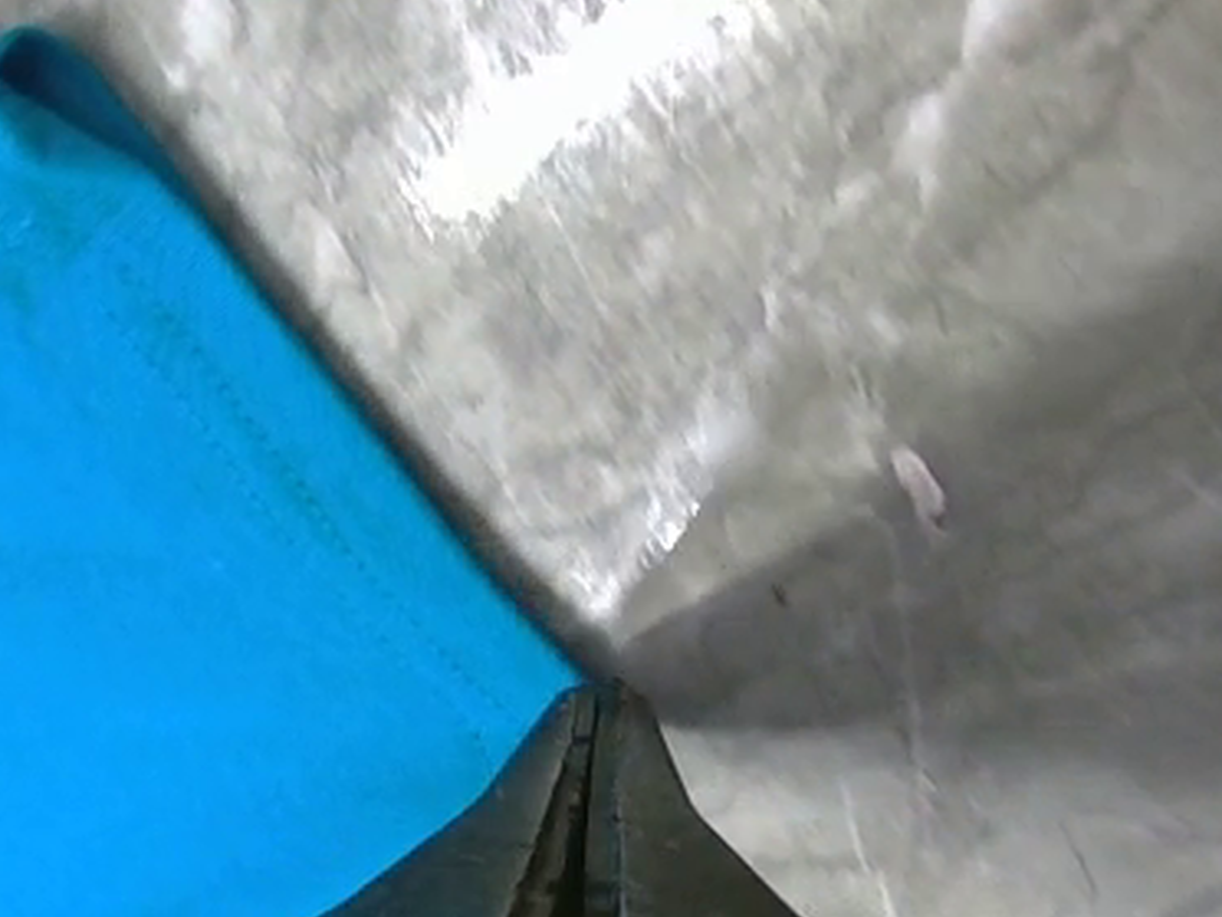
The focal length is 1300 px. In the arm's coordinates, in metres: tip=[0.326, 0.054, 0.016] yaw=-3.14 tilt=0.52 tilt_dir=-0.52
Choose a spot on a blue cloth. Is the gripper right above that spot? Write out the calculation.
Blue cloth: pixel (11, 599)
Going straight down, the gripper lands at: (625, 691)
Offset right in the image ~ -0.095 m
Offset up in the image ~ -0.010 m (measured in the arm's xy plane; from this camera angle, the point appears above the landing spot)
Image right, in the arm's axes = (cos(yaw), sin(yaw)) = (cos(-3.14), sin(-3.14)) = (-1.000, -0.002)
Image up, in the arm's axes = (-sin(yaw), cos(yaw)) = (0.002, -1.000)
Move = offset right * image right + offset up * image up = -0.095 * (-1.000, -0.002) + (-0.010) * (0.002, -1.000) = (0.095, 0.010) m
New position = tip + move = (0.326, 0.054) + (0.095, 0.010) = (0.421, 0.064) m
Distance to move = sqrt(0.095**2 + 0.010**2) = 0.096 m
Lined up (within 0.02 m)? 0.096 >= 0.02, so no
